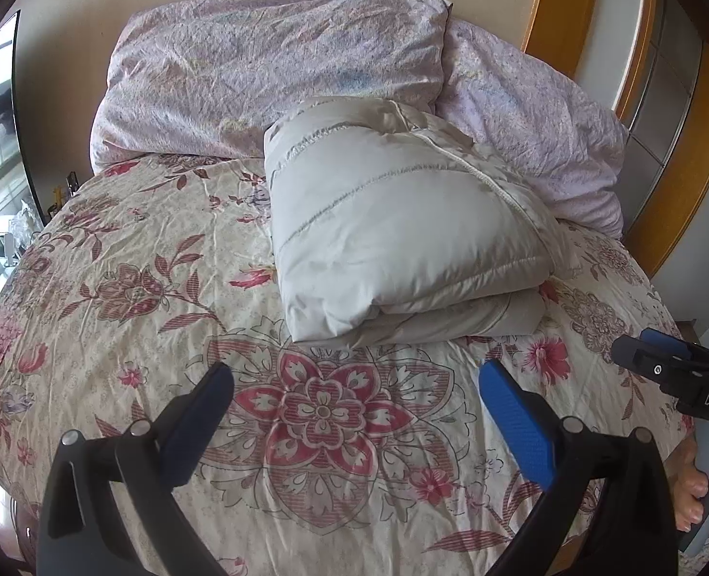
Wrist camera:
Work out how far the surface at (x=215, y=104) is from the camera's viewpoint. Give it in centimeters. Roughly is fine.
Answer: Depth: 36 centimeters.
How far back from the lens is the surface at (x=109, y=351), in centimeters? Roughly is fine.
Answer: About 17 centimeters.
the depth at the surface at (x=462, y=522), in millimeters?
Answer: Around 138 millimeters.
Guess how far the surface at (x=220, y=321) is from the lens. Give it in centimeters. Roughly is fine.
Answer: It's roughly 22 centimeters from the lens.
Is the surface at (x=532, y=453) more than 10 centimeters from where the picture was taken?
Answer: no
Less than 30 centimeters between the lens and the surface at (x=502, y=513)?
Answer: yes
